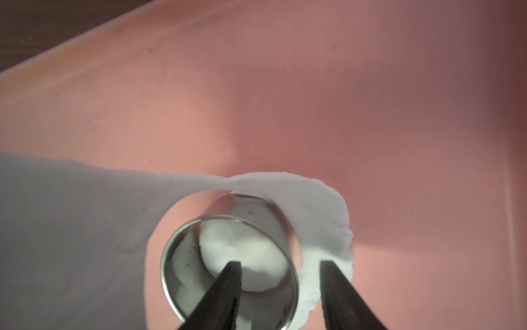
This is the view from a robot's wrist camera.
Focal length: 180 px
> How far should I advance the hand so its fingertips are level with the pink tray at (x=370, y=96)?
Something like 5.6 cm.
> The pink tray - up or down from the gripper's centerline in the wrist image?
Direction: up.
> gripper has to go left to reach the pink tray?
no
